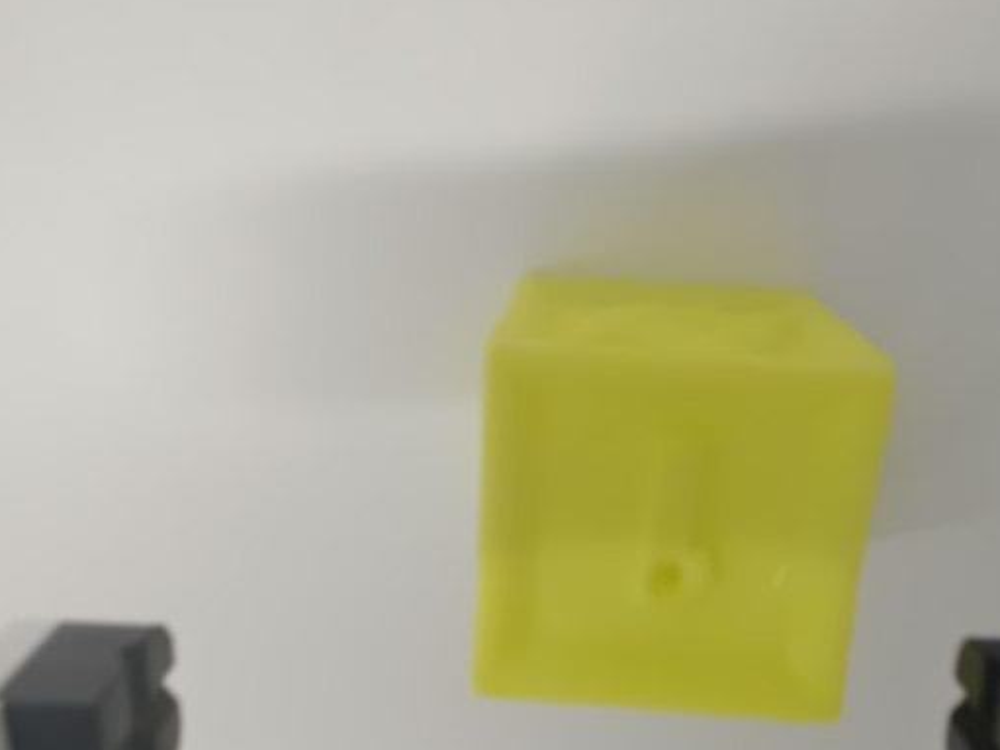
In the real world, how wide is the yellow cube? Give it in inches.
2.1 inches
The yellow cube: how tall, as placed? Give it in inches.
2.1 inches
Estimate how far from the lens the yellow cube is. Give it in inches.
5.3 inches
